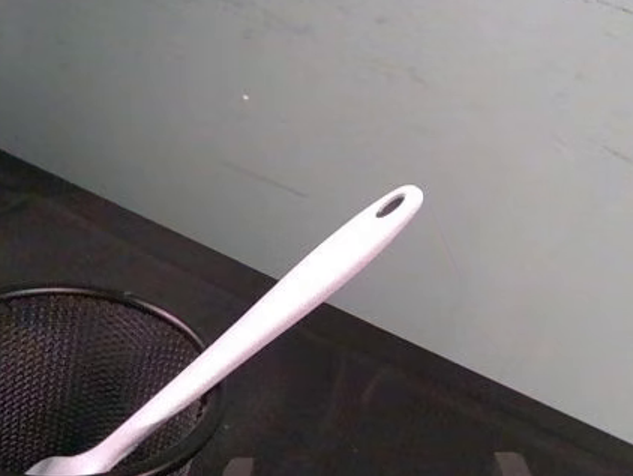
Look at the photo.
How far does the spot at (302, 269) lie from the point of view of this shot?
Answer:
0.189 m.
Can you tell me which is farther away, the spot at (501, 3) or the spot at (230, 449)?
Answer:
The spot at (501, 3).
I'd like to know which is nearer the camera: the spot at (254, 227) or the spot at (593, 316).
Answer:
The spot at (593, 316).
